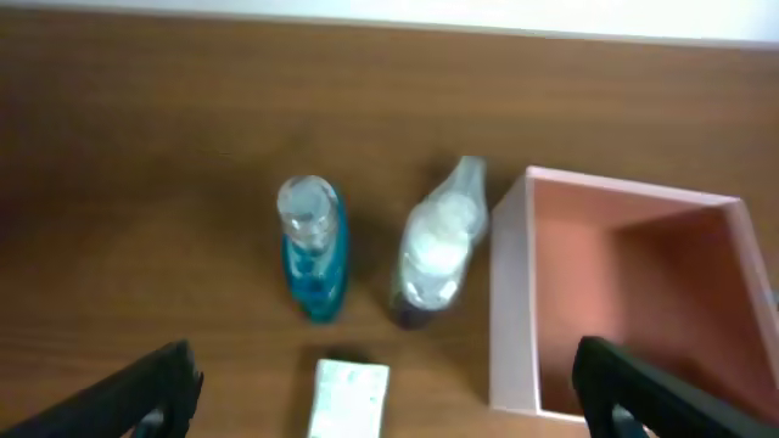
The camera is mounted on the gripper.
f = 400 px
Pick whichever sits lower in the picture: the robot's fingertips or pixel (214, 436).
Pixel (214, 436).
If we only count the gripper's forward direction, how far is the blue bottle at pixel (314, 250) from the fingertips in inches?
Roughly 5.1 in.
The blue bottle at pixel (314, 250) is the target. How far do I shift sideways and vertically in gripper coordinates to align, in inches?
Left by 1.8 in, then down by 1.8 in.
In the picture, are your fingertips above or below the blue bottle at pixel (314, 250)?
Below.
